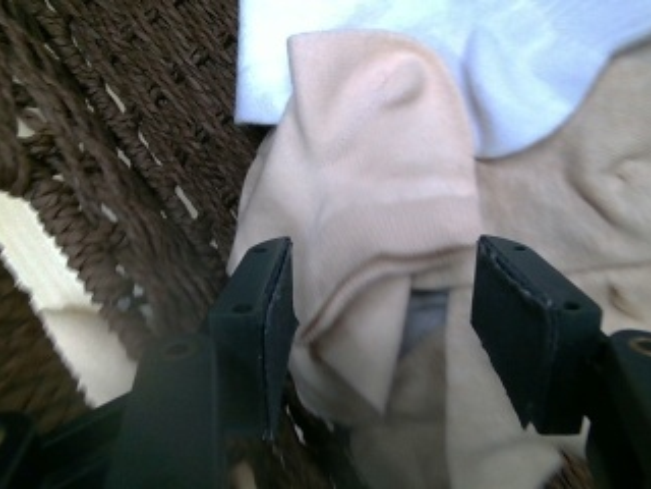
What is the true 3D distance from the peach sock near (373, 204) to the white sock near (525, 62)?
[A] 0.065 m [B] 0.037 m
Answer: A
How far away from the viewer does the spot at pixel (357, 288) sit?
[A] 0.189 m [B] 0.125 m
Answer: B
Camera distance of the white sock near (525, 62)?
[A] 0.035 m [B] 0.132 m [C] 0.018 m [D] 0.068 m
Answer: B
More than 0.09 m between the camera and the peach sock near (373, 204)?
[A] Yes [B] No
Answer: A
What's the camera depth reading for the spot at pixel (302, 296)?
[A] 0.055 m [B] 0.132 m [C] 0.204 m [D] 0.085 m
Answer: B
